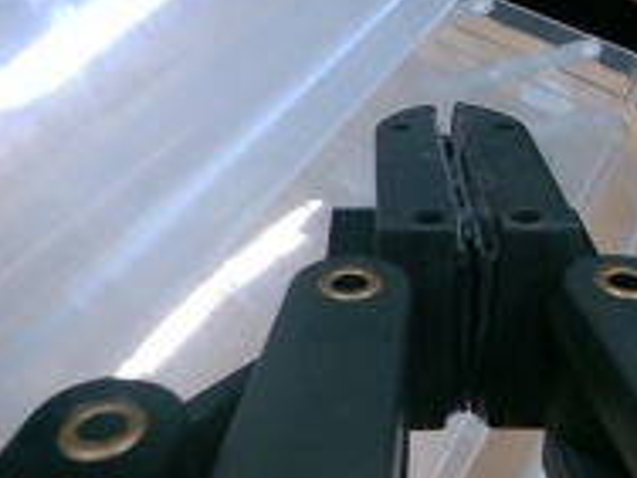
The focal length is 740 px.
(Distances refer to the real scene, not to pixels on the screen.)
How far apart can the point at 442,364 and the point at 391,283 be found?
0.62 inches

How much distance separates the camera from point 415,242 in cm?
8.4

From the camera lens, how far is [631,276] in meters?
0.08

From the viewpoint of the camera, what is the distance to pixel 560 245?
8.2 cm

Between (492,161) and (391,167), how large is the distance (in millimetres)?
14

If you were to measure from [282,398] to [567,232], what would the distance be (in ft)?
0.13

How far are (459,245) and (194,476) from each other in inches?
1.53

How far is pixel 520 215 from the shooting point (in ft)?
0.28

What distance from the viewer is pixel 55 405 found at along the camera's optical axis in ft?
0.22

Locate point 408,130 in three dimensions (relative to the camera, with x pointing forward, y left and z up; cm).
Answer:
(11.3, -1.4, 1.7)

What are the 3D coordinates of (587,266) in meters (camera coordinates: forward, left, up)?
(0.079, -0.030, -0.003)

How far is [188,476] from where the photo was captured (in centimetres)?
6.4

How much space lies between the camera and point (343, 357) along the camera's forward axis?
6.8cm

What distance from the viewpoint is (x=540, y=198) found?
0.09 meters

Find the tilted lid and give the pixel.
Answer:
[93, 62]
